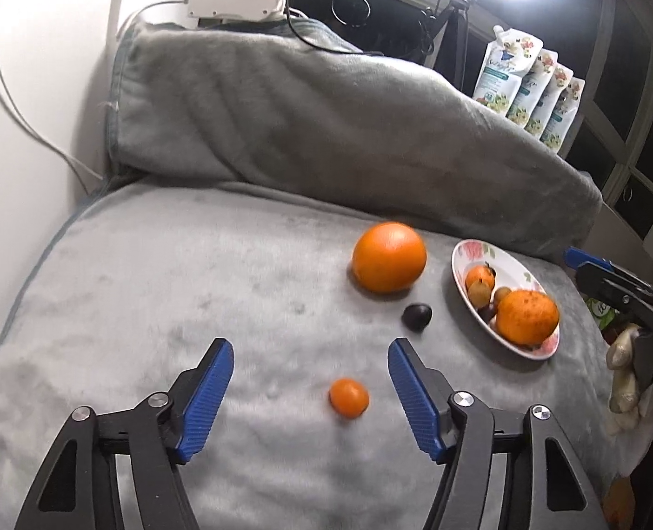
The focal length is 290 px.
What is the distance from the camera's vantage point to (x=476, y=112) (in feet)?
0.928

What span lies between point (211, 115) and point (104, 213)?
0.544ft

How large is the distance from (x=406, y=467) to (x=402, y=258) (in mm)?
169

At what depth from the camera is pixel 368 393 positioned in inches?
7.10

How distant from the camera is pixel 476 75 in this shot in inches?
19.20

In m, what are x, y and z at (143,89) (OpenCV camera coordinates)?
(-0.202, -0.200, 0.227)

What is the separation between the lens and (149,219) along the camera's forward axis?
260 mm

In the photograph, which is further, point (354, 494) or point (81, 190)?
point (81, 190)

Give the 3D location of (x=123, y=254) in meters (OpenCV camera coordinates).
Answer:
(-0.188, -0.011, 0.217)

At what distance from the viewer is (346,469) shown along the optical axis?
14.6cm

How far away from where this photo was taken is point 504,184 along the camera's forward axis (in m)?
0.349

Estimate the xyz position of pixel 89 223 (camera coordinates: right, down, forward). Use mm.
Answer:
(-254, -46, 227)

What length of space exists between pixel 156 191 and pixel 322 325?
253 millimetres

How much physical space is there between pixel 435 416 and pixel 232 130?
32.6 centimetres

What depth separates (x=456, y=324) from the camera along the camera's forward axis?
0.269 meters

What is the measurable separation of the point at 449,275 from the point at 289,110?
0.264m

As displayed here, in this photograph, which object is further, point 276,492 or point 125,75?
point 125,75

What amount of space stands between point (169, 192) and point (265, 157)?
0.407ft

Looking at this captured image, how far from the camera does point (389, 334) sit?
9.44 inches

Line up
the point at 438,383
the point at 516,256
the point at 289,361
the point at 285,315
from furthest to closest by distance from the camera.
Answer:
the point at 516,256, the point at 285,315, the point at 289,361, the point at 438,383

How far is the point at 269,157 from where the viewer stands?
31.6cm

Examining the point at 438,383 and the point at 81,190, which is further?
the point at 81,190

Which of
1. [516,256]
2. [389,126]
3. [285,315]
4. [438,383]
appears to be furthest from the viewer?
[516,256]
